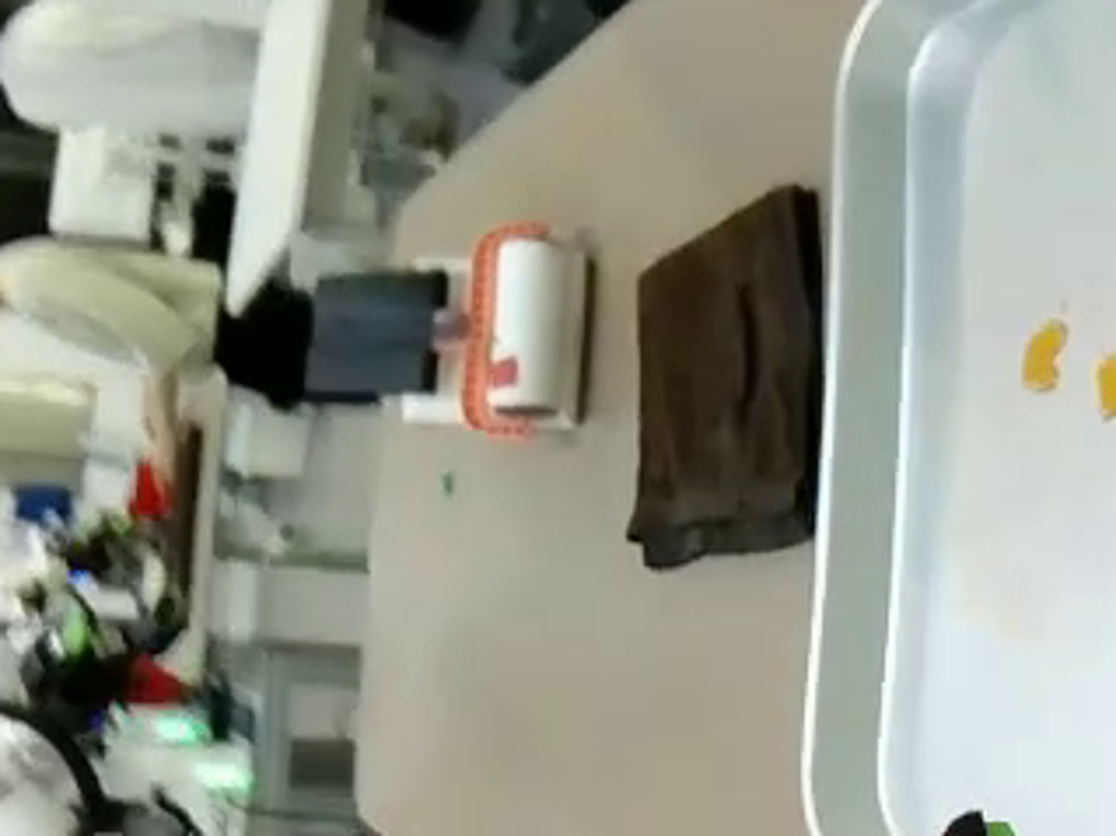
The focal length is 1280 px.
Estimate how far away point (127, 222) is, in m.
4.589
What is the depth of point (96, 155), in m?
4.478
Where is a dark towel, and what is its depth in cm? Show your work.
Pixel: (732, 302)
Edges: (720, 553), (735, 214)
Span in pixels = sqrt((735 - 720)^2 + (553 - 214)^2) = 339 px
True span: about 16.6 cm
Distance from the camera = focal length * true span / span in pixels = 1280 * 16.6 / 339 = 62.7 cm
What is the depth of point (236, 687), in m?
2.536
